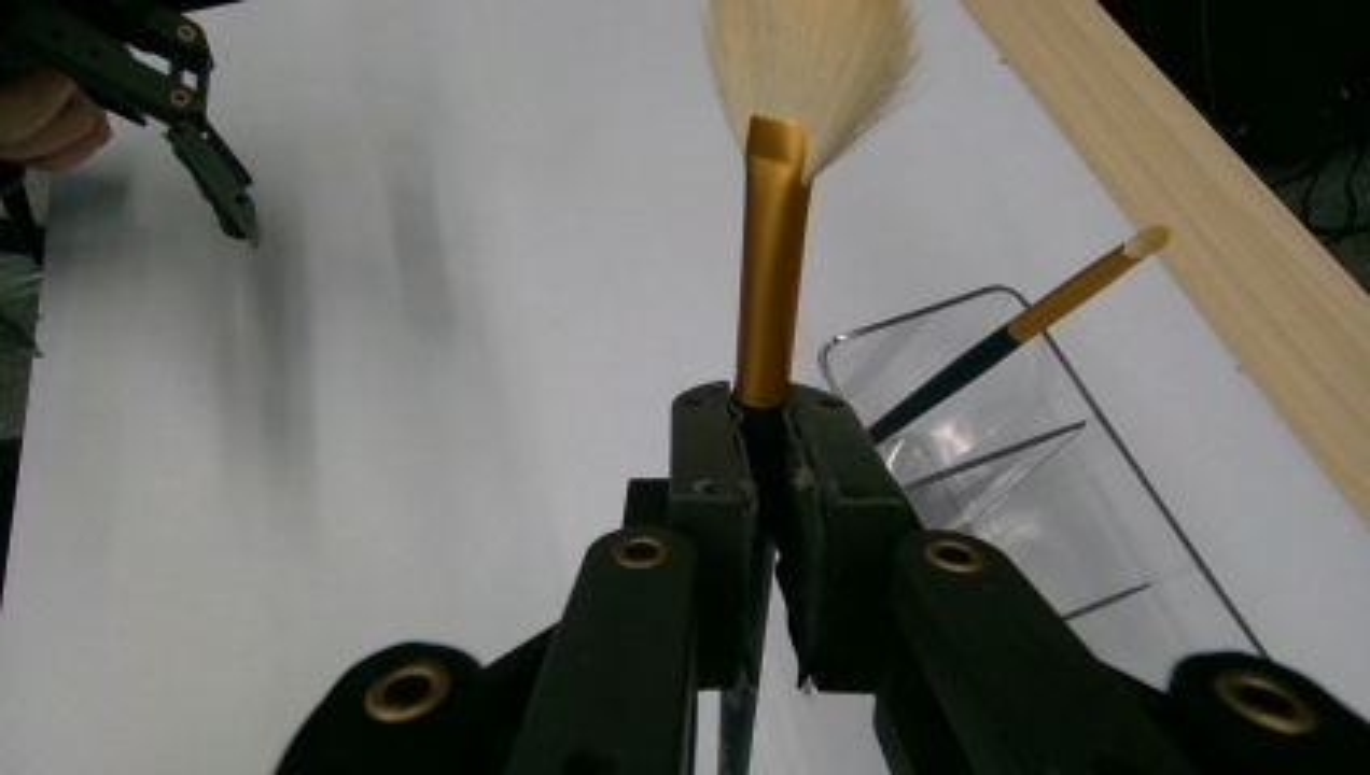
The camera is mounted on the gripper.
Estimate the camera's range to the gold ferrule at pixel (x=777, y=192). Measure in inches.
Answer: 3.3 in
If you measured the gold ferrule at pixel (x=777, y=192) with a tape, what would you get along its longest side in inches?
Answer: 1.4 in
